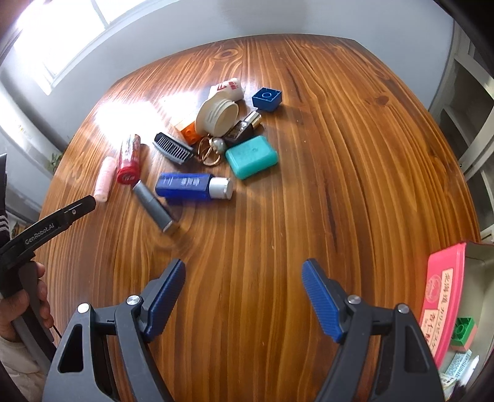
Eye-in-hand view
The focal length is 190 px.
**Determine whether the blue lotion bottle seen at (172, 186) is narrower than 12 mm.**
no

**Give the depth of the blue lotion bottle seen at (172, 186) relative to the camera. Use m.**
0.196 m

